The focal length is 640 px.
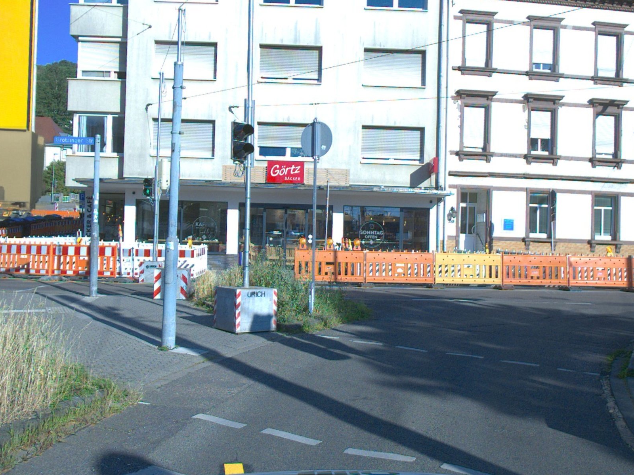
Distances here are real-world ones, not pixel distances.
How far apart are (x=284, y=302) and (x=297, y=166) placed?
1448 centimetres

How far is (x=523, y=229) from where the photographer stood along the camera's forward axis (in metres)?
26.5

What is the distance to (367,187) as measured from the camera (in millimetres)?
24260

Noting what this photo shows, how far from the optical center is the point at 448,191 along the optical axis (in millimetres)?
24845

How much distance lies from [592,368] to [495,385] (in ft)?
5.88

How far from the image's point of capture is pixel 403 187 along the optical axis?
25672 millimetres

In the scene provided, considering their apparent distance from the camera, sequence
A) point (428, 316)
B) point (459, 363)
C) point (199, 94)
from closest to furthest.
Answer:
point (459, 363), point (428, 316), point (199, 94)

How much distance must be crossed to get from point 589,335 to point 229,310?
5.94m

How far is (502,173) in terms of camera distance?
26.2m

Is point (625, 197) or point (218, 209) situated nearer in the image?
point (625, 197)

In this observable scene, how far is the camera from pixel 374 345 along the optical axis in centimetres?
874

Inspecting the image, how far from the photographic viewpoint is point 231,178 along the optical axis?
24.3 metres

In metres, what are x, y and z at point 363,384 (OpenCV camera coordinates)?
(0.48, 1.42, 6.49)

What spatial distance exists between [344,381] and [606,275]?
16.4m

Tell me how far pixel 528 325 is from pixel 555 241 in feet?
54.2

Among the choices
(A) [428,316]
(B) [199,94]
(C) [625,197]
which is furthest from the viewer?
(C) [625,197]

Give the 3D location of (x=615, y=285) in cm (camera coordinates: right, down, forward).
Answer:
(953, 145, 2043)

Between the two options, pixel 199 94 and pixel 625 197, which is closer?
pixel 199 94

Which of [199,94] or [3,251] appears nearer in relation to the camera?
[3,251]

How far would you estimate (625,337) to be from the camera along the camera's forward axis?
10493 mm

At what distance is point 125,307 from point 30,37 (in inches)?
289

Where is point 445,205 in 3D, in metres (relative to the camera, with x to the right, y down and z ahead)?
(5.21, -1.25, 25.85)

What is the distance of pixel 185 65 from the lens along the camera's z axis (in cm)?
808
